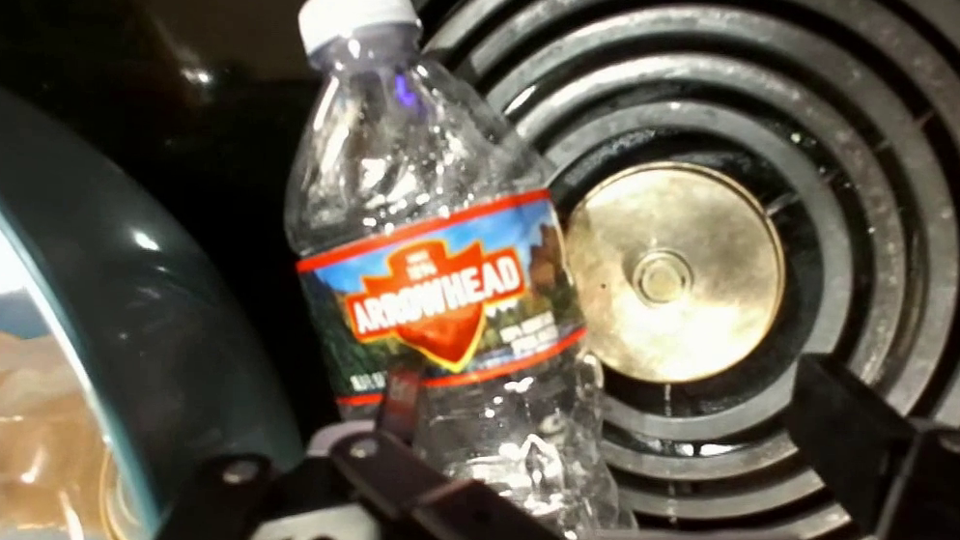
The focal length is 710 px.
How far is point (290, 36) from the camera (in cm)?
23.4
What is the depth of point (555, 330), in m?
0.165
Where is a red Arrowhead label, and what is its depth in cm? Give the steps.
Pixel: (417, 306)
Edges: (388, 256), (482, 331)
Size in pixels = √((482 − 388)² + (331 − 256)²) = 120 px
Real size ≈ 2.7 cm
Distance = focal length × real size ÷ size in pixels = 710 × 2.7 ÷ 120 = 16.0 cm
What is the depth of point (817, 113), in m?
0.187
